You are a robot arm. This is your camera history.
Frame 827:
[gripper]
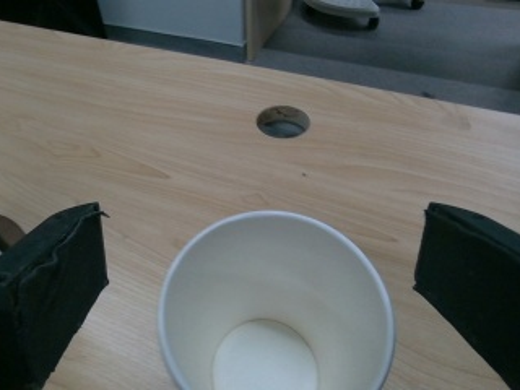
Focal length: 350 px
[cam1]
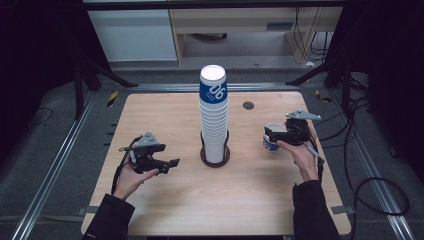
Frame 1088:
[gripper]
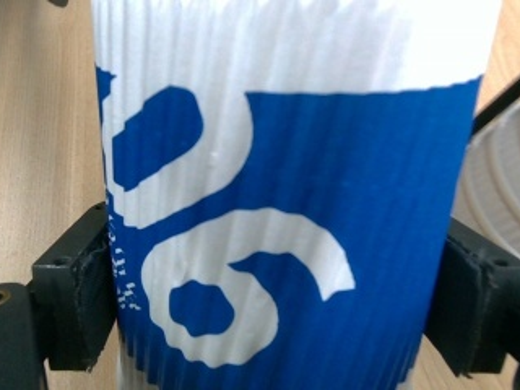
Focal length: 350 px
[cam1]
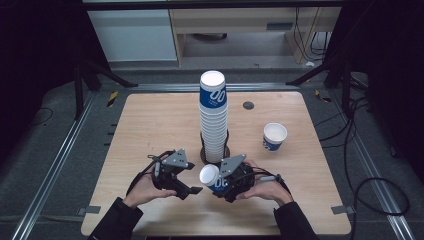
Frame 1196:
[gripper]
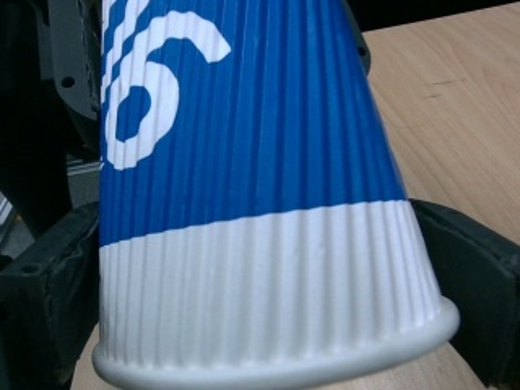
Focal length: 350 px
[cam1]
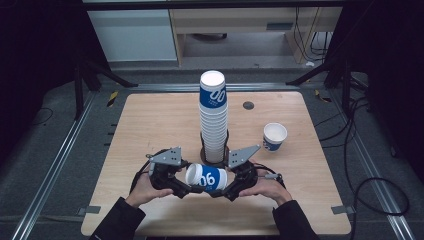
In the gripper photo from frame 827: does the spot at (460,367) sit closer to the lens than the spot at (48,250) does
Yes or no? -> No.
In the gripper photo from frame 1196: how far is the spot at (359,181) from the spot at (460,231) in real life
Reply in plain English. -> Roughly 28 millimeters in a straight line.
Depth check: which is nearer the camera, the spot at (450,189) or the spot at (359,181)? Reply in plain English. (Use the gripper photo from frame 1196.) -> Looks like the spot at (359,181).
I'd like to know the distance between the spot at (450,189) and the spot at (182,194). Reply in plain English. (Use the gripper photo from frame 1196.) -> They're about 250 millimeters apart.
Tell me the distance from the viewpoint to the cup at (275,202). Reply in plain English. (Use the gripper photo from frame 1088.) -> 50 millimeters or so.
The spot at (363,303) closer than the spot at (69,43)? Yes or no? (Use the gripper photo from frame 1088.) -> Yes.
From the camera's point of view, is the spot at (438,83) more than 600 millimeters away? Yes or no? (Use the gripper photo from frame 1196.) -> No.
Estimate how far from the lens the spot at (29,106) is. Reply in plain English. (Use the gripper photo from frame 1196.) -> That's 296 millimeters.
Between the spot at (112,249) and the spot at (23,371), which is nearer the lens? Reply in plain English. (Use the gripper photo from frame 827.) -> The spot at (23,371) is nearer the lens.
